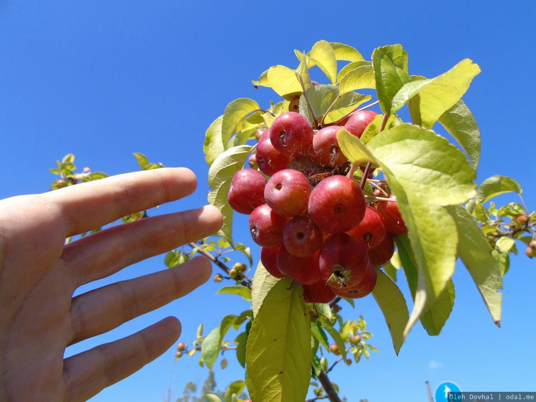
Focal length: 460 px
**Based on this photo, what's the distance between the crabapple at pixel (336, 204) and the green leaf at pixel (416, 163)?**
Approximately 41 millimetres

**Checking: how far is the crabapple at pixel (336, 204) from my camera right now?**
Approximately 217 millimetres

**delta depth pixel (291, 329) vs pixel (431, 265)?**
Approximately 96 millimetres

